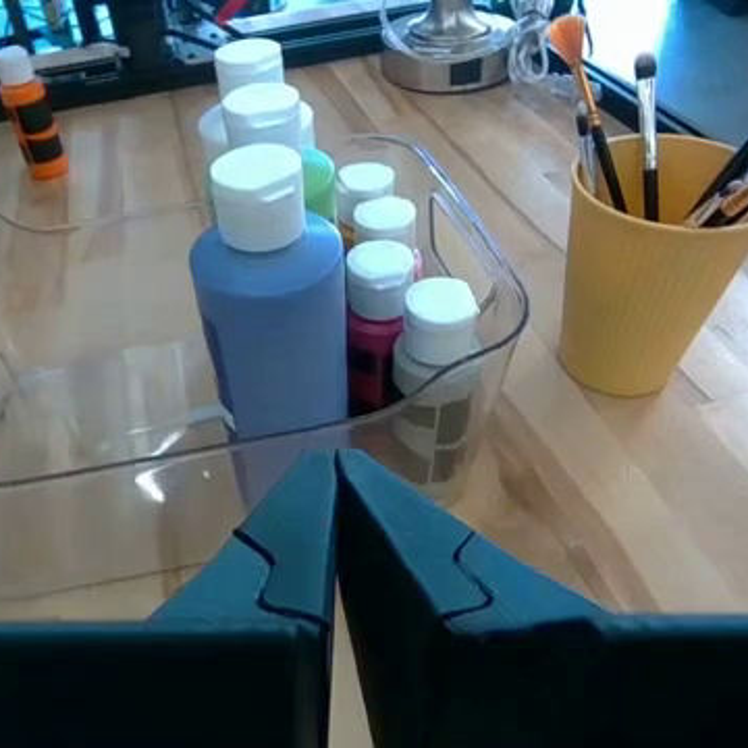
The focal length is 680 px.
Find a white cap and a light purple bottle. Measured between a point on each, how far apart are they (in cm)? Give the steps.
White cap: pixel (258, 169), depth ≈ 19.5 cm
Light purple bottle: pixel (269, 256), depth ≈ 20.6 cm
Difference in the image plane ≈ 2.4 cm
Depth difference = 20.6 − 19.5 = 1.1 cm
Total distance = √(difference in the image plane² + depth difference²) = √(2.4² + 1.1²) = 2.6 cm
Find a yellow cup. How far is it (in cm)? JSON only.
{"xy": [651, 269], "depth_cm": 27.7}
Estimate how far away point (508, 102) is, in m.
0.590
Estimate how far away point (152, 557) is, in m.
0.285
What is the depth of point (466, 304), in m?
0.241
